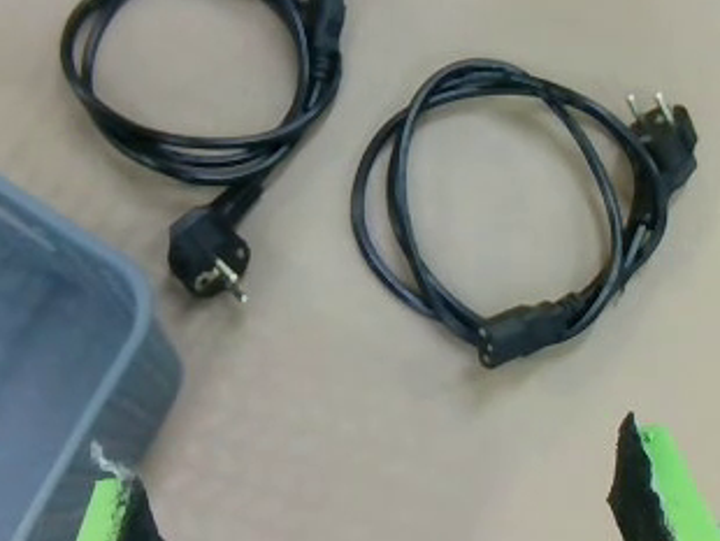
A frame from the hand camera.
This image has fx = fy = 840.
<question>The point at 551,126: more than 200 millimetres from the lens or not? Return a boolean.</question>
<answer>true</answer>
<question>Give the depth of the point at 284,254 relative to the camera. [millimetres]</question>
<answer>436</answer>
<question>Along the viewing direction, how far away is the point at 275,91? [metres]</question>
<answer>0.461</answer>
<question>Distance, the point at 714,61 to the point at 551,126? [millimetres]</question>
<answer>119</answer>
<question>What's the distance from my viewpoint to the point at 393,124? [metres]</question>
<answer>0.448</answer>
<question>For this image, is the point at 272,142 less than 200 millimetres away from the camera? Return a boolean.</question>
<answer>false</answer>
